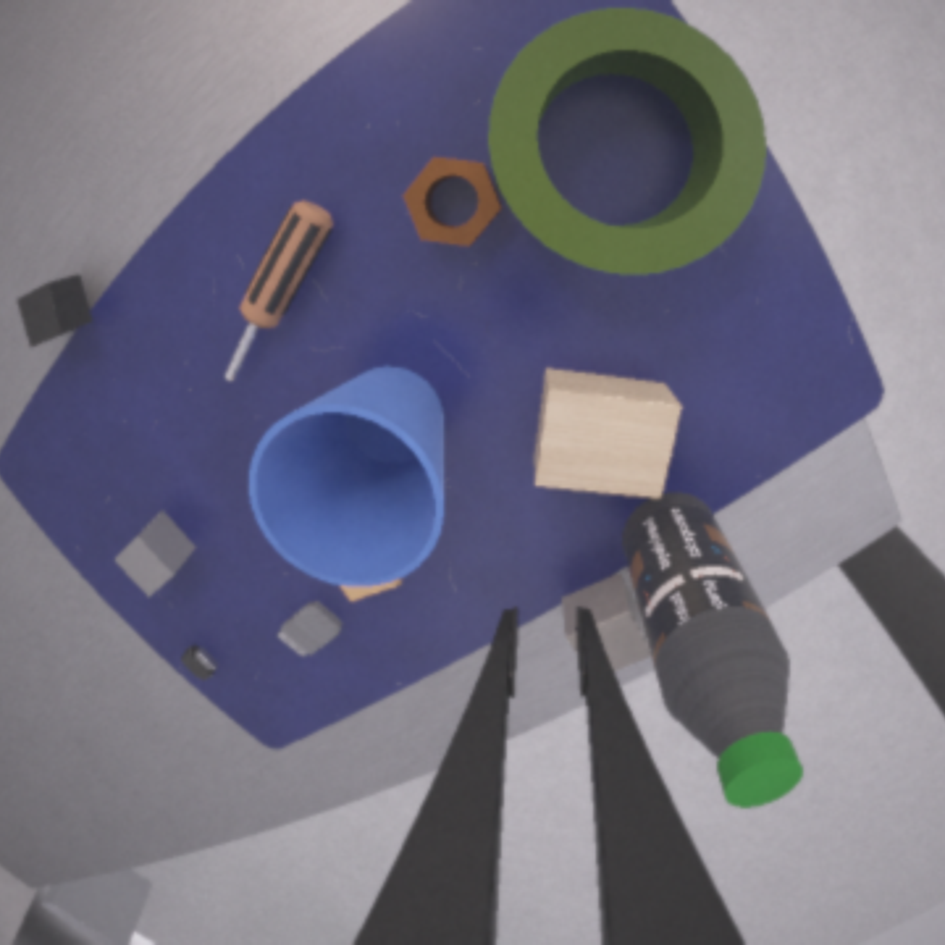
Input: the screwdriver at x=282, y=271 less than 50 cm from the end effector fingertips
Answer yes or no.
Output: Yes.
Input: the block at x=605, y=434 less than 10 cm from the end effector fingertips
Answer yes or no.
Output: No.
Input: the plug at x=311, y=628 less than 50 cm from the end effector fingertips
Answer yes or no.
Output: Yes.
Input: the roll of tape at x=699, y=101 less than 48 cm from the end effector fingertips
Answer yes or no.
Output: Yes.
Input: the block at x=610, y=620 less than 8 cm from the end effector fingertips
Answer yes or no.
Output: No.
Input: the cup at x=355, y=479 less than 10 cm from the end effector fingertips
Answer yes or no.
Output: No.
